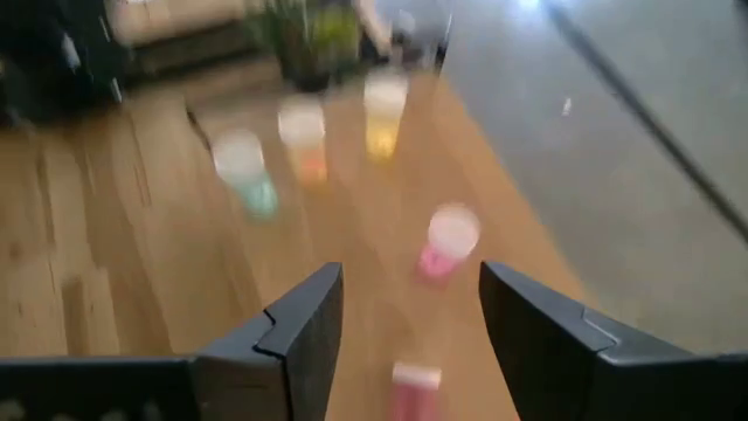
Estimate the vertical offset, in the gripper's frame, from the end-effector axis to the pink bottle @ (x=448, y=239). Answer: 0.026m down
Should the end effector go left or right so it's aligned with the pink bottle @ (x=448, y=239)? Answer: Right
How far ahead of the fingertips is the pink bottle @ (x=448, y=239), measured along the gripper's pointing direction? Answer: 0.081m
